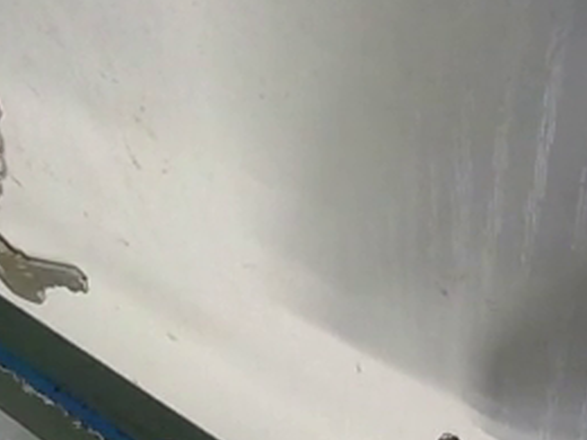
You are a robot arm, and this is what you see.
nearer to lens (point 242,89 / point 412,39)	Point 412,39
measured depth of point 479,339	5.5 inches
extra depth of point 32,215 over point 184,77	3.3 inches
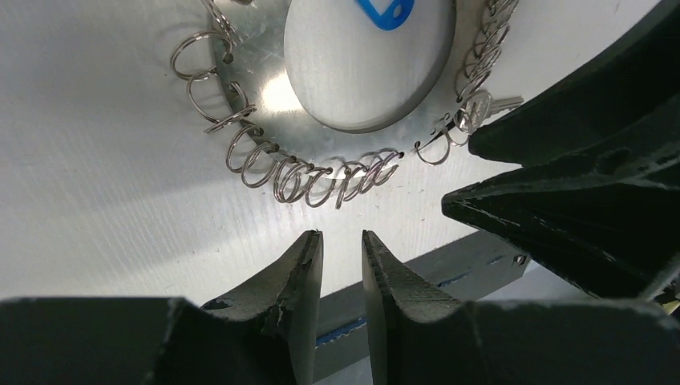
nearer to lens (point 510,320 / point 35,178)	Point 510,320
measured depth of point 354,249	9.5 inches
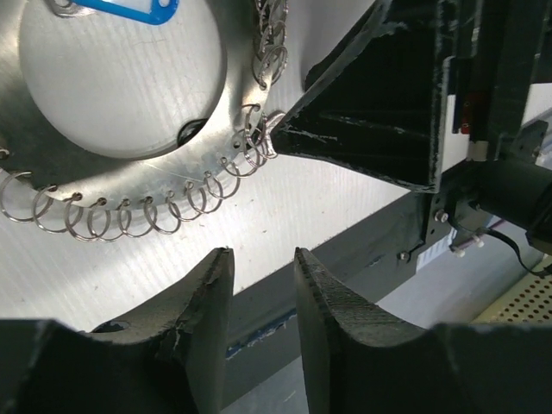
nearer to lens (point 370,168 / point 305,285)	Point 305,285
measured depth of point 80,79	6.1 inches
